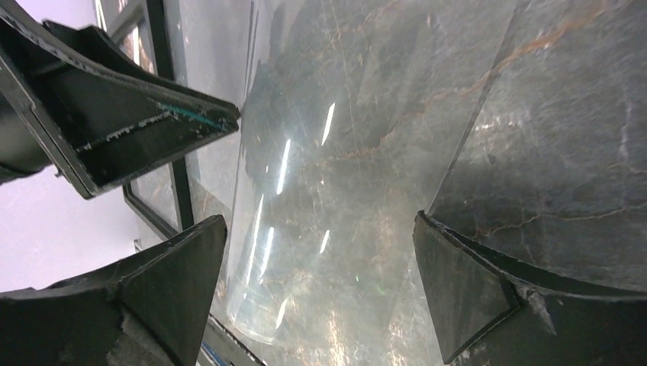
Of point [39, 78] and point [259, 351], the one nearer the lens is point [39, 78].
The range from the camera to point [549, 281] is 7.3 cm.
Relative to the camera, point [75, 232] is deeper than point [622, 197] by 66.4 cm.
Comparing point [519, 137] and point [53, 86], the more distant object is point [53, 86].
